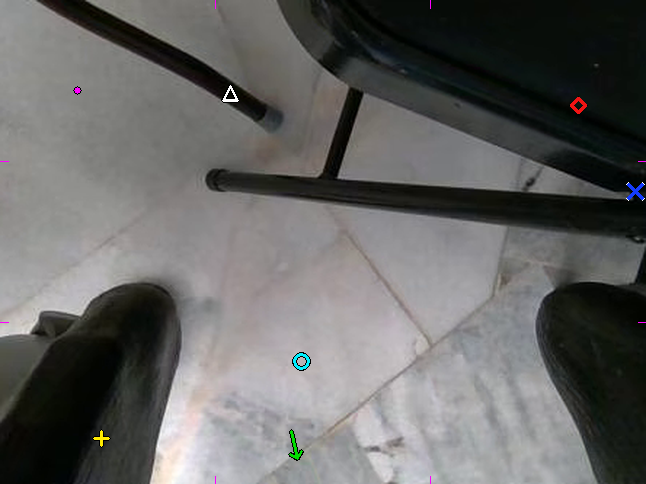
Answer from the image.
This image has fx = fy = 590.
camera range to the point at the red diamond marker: 0.223 m
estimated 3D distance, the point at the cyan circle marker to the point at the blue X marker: 0.409 m
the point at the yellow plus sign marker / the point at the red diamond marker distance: 0.212 m
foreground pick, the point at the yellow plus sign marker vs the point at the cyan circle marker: The point at the yellow plus sign marker
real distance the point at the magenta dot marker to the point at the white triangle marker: 0.166 m
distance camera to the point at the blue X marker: 0.301 m
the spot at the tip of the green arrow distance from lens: 0.634 m
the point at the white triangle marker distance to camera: 0.561 m
